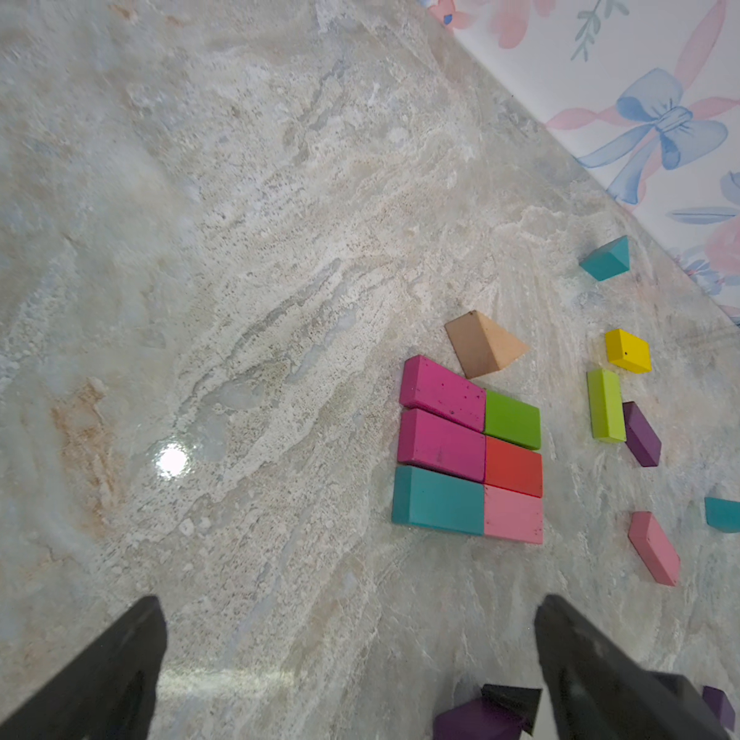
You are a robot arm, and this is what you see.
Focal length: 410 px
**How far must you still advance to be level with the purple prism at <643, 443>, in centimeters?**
It's 26.3 cm.

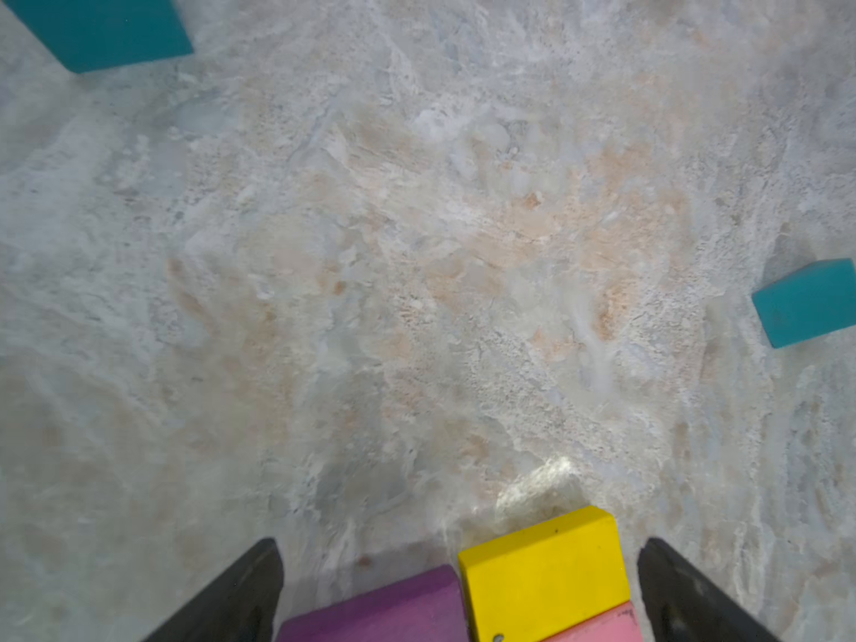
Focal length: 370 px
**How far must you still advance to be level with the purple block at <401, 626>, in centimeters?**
It's 0.6 cm.

